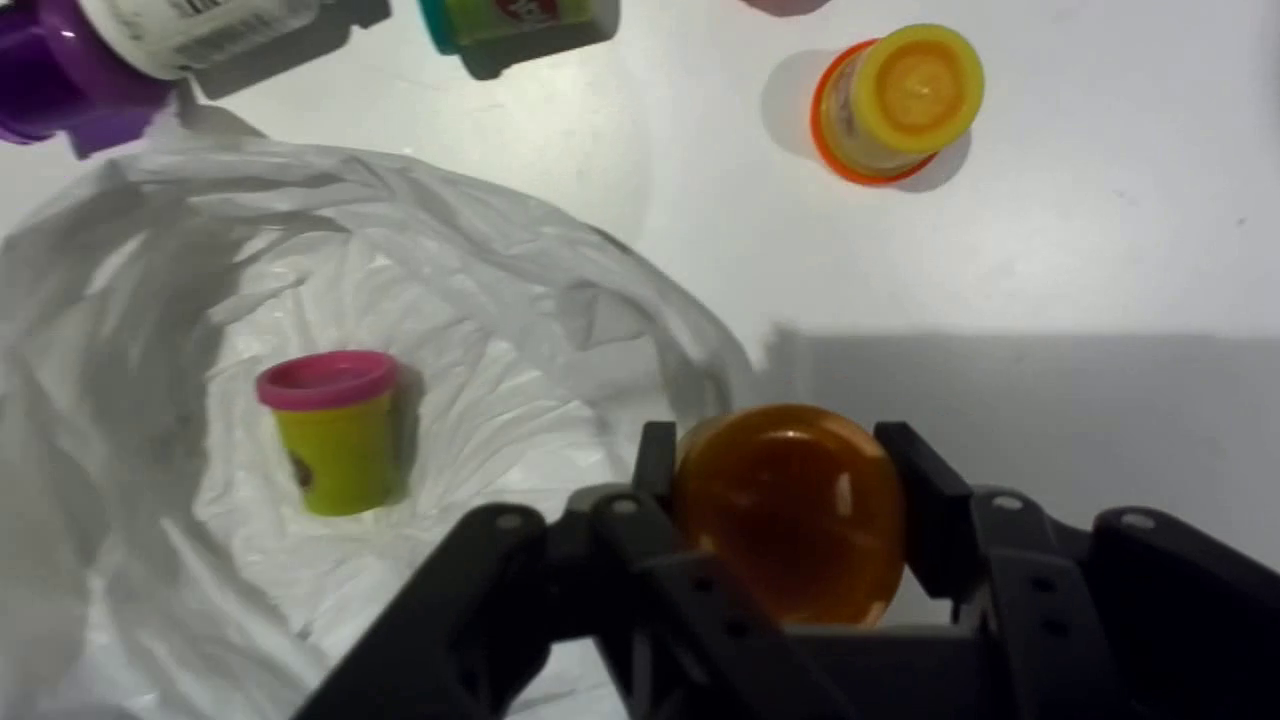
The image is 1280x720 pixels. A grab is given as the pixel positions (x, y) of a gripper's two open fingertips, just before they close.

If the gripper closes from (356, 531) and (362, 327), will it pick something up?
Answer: Yes

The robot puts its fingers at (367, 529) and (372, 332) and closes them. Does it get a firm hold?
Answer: Yes

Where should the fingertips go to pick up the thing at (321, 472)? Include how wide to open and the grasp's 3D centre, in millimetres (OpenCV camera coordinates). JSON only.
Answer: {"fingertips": [[273, 433], [435, 433]], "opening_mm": 67, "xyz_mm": [-117, 28, 297]}

